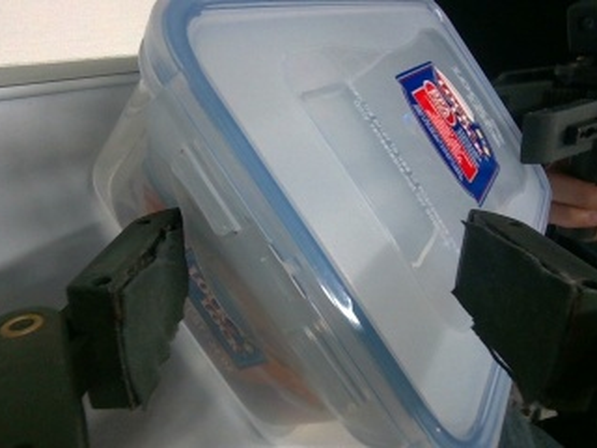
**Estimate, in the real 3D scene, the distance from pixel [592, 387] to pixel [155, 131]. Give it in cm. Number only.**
9.2

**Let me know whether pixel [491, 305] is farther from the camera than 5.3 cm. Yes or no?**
Yes.

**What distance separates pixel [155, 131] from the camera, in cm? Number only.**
8.2

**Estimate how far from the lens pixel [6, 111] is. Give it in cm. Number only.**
11.6

